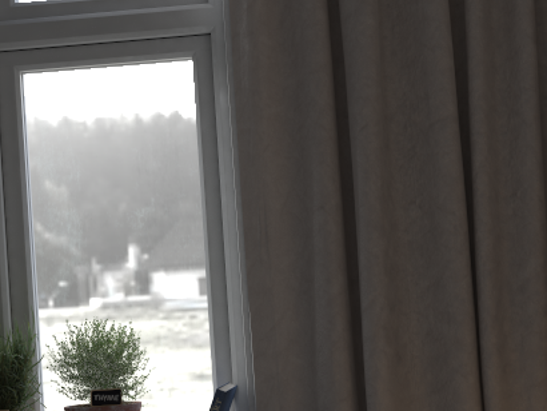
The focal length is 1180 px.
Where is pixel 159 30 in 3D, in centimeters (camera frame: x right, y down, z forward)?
(-23, -36, 246)

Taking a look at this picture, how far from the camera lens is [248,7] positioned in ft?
7.44

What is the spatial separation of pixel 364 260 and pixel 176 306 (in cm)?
48

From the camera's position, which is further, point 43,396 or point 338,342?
point 43,396

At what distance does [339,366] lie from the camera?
7.09 ft

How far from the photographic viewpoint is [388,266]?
217 cm

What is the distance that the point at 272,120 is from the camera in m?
2.26

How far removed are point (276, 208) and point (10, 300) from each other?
2.03 ft

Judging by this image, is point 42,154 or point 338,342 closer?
point 338,342

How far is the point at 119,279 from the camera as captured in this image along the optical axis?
8.08ft

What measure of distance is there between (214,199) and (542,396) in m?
0.77

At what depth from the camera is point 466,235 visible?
7.17ft

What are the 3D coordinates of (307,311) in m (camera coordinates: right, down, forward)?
(0.06, 0.20, 2.22)

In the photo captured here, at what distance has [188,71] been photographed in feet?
8.20

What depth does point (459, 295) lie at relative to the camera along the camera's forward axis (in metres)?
2.16

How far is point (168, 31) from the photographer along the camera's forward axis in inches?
96.8

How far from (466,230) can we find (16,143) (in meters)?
0.95

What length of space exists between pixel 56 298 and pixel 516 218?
3.14 feet

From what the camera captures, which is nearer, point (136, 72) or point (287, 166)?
point (287, 166)

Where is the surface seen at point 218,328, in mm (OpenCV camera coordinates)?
(-114, 254, 2420)

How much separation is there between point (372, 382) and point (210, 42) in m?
0.81
